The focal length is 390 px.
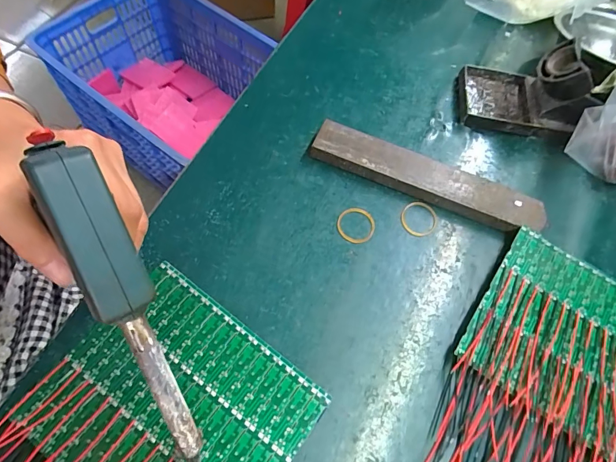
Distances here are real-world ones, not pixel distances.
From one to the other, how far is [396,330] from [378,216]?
9.4cm

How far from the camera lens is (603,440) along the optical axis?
0.25 m

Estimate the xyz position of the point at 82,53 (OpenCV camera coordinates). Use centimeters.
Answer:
(-58.3, -45.8, 101.1)

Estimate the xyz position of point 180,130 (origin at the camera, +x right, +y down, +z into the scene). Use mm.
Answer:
(-352, -280, 1084)

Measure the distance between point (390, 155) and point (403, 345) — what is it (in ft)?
0.52

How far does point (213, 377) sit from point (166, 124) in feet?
3.22

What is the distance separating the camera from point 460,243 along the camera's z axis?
32.3cm

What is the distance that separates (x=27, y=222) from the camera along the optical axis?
0.21 metres

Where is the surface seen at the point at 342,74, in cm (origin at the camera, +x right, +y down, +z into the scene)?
(3.5, -15.7, 39.2)

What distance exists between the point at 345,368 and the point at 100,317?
16.4 centimetres

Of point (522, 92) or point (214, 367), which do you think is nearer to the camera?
point (214, 367)

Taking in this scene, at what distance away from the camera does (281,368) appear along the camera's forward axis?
10.15 inches

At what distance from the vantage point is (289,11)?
3.656ft

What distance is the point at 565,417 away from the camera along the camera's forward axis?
25.6 centimetres

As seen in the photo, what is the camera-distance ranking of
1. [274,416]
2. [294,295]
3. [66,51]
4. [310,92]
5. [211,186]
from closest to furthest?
[274,416], [294,295], [211,186], [310,92], [66,51]

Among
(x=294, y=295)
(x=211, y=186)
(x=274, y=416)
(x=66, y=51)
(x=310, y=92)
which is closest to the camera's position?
(x=274, y=416)

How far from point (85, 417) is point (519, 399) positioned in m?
0.28

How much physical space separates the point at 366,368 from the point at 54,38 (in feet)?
3.60

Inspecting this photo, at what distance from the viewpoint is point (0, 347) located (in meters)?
0.32

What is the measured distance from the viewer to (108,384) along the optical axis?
24.4 cm

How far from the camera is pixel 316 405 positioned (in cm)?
25.0

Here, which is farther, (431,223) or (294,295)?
(431,223)
